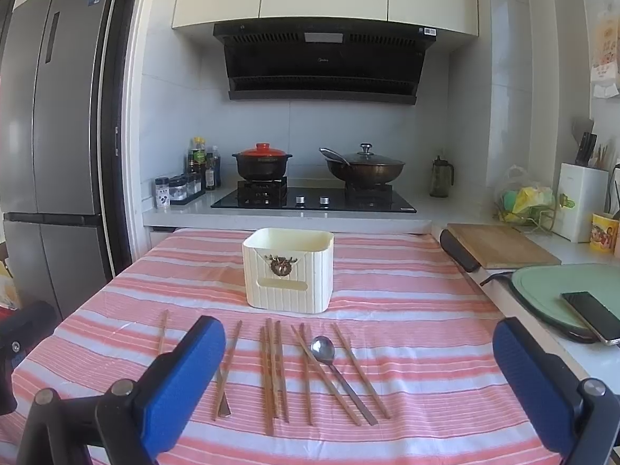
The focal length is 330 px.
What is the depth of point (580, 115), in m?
0.94
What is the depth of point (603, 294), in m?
0.50
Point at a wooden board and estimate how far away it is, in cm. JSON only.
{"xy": [501, 247], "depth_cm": 76.2}
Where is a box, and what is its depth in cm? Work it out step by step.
Position in the image: (289, 277)
Opposite edges: (244, 269), (333, 272)
Apparent size = √((333 - 244)² + (272 - 269)²) = 89 px
True size ≈ 16.6 cm
Depth = focal length × true size / apparent size = 330 × 16.6 / 89 = 61.6 cm
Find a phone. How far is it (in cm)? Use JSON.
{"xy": [596, 316], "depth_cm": 41.4}
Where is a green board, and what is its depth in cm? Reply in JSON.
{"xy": [596, 289], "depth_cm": 52.4}
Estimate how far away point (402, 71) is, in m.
1.34
